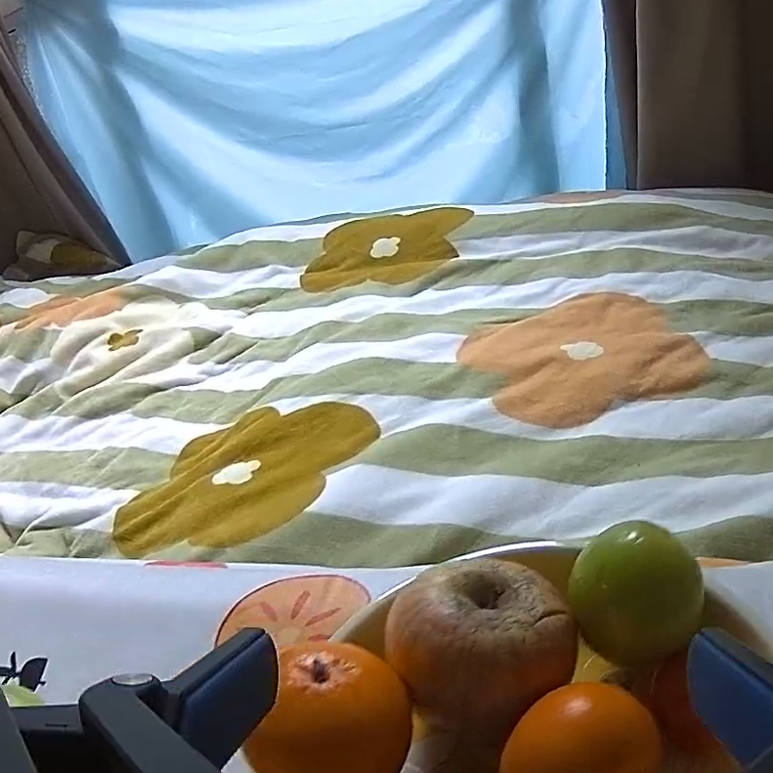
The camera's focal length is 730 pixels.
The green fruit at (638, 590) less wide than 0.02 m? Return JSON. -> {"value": false}
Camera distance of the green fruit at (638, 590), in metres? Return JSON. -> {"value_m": 0.257}
